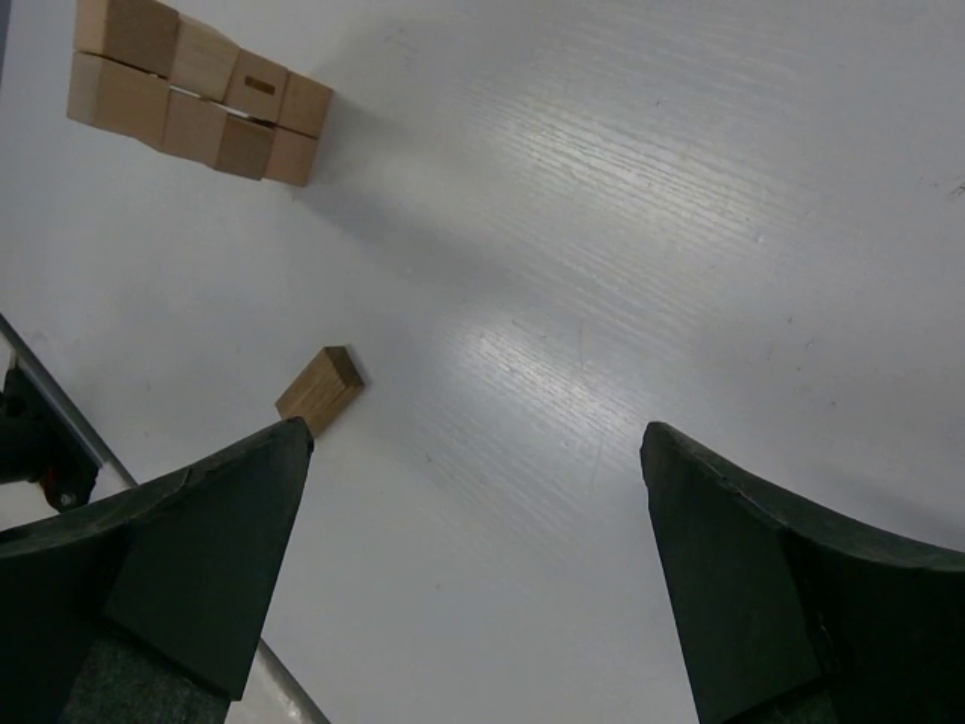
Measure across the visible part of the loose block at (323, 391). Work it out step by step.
Physical span ≈ 3.4 cm
Opposite edges: (302, 371), (343, 409)
Span in pixels = √((343 - 302)² + (409 - 371)²) = 56 px
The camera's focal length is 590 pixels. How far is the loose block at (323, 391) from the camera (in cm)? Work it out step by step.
Distance = focal length · physical span / span in pixels = 590 · 3.4 / 56 = 35.8 cm
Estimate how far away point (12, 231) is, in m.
0.616
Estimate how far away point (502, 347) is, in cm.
28.6
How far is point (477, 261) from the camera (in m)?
0.292
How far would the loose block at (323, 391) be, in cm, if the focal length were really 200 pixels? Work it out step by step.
Distance = focal length · physical span / span in pixels = 200 · 3.4 / 56 = 12.1 cm
